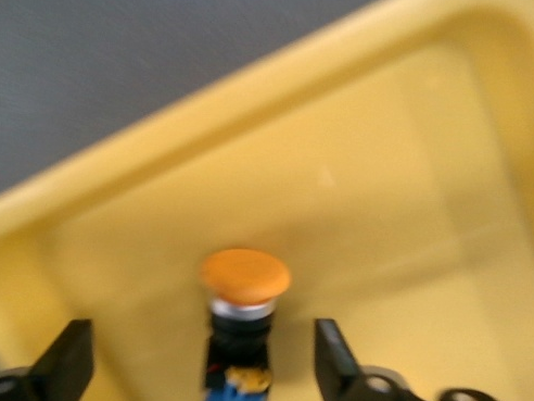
Do you know how wide the orange-yellow button is (mm)? Format: JSON
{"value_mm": 38}
Work out how far the orange-yellow button is from the camera's viewpoint. Use mm. Format: JSON
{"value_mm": 177}
